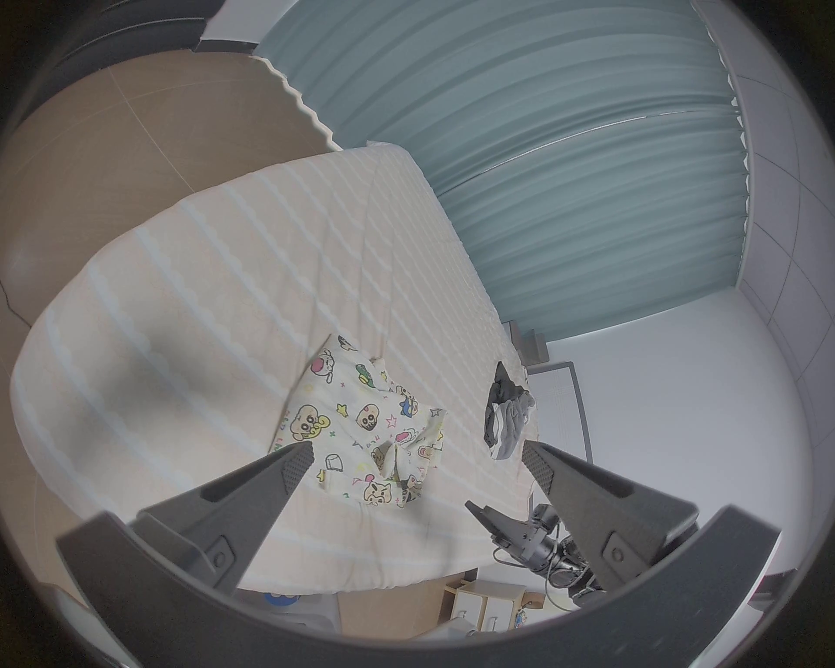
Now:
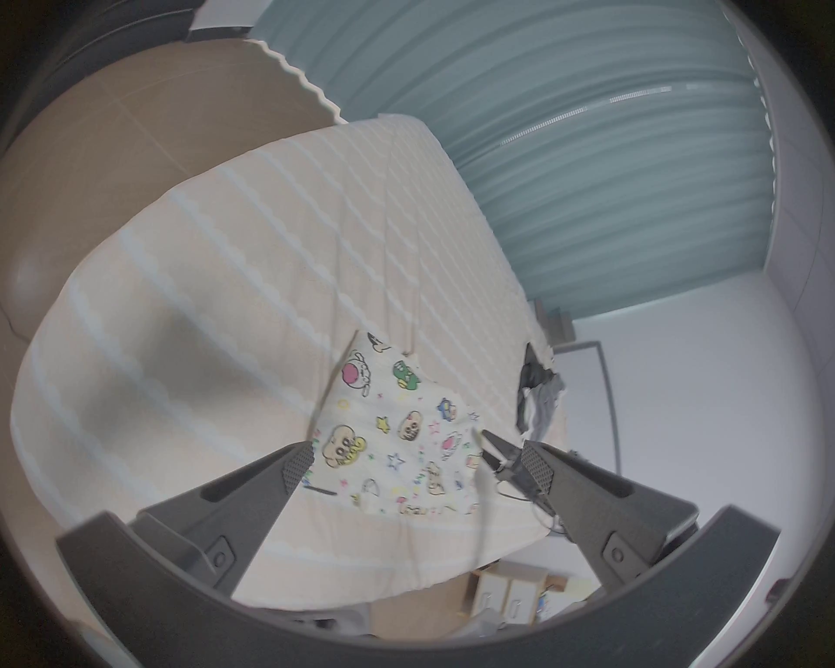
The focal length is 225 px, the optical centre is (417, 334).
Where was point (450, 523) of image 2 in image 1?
[415, 523]
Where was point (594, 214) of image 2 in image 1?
[566, 241]
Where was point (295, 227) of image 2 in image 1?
[284, 243]
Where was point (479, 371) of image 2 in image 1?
[446, 383]
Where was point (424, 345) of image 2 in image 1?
[392, 353]
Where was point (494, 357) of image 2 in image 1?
[463, 372]
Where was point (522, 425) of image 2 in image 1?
[490, 439]
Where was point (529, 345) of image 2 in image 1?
[500, 363]
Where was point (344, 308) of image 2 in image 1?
[321, 315]
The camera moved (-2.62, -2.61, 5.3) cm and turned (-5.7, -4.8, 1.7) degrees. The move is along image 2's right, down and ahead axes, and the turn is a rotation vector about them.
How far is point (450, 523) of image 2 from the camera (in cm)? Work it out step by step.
In image 1: (415, 523)
Lens distortion: too large to triangulate
Depth ≈ 36.7 cm
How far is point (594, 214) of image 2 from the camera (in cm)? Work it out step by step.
In image 1: (566, 241)
Lens distortion: too large to triangulate
Depth ≈ 109.6 cm
